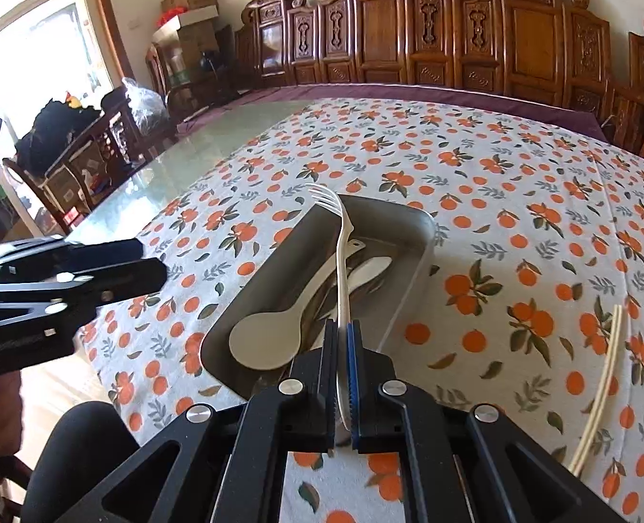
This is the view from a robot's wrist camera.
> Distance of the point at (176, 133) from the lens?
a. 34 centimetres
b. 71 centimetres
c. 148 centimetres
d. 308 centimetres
c. 148 centimetres
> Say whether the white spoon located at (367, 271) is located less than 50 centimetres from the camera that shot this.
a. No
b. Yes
b. Yes
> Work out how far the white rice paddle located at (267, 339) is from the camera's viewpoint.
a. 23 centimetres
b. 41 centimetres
a. 23 centimetres
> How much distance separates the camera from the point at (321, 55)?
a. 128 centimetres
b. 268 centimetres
a. 128 centimetres
